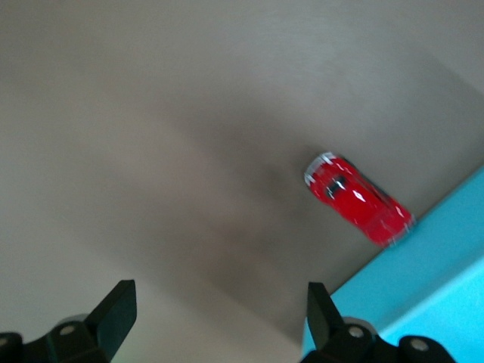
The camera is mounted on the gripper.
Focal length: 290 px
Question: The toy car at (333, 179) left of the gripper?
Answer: no

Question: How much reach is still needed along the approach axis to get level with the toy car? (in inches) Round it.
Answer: Around 5 inches to go.

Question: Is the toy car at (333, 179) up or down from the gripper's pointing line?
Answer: It's up in the gripper's frame.

